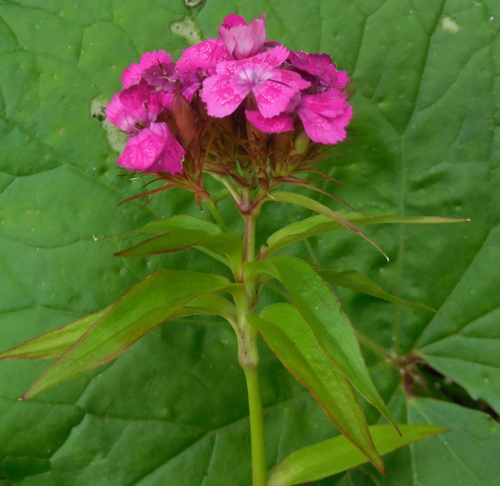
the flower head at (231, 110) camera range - 20 centimeters.
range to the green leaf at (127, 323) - 20 centimeters.
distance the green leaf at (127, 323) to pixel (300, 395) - 10 centimeters.
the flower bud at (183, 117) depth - 21 centimeters.
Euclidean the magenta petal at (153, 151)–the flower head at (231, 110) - 2 centimeters.
